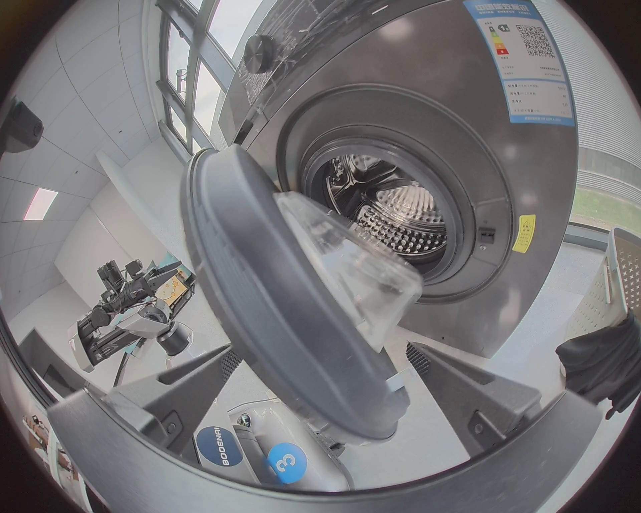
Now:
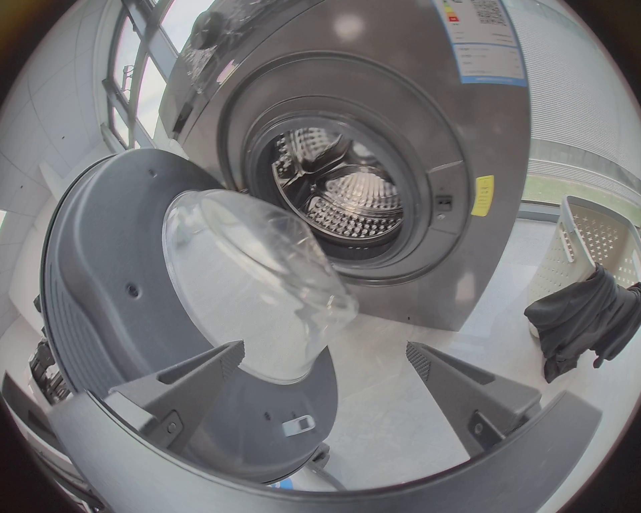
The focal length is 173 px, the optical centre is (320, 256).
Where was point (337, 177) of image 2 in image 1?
[387, 188]
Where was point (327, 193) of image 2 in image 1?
[376, 203]
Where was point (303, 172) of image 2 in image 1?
[355, 181]
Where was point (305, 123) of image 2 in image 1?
[360, 150]
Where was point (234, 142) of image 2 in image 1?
[292, 159]
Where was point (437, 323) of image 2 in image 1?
[471, 347]
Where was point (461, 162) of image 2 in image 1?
[506, 198]
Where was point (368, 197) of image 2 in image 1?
[418, 209]
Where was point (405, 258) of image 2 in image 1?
[445, 281]
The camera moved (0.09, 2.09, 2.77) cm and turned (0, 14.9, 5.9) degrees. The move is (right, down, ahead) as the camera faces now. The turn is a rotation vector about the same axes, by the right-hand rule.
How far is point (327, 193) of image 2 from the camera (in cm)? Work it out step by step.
In image 1: (376, 203)
Lens distortion: small
With the camera's turn undone = (376, 203) rotated by (0, -14.9, -5.9) degrees = (324, 202)
Shift in y = 202 - 193 = 9 px, too small to triangulate
Depth: about 63.0 cm
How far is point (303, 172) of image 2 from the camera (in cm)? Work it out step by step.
In image 1: (355, 181)
Lens distortion: small
With the camera's turn undone = (355, 181) rotated by (0, -14.9, -5.9) degrees = (302, 181)
Shift in y = 181 - 172 = 9 px, too small to triangulate
Depth: about 59.5 cm
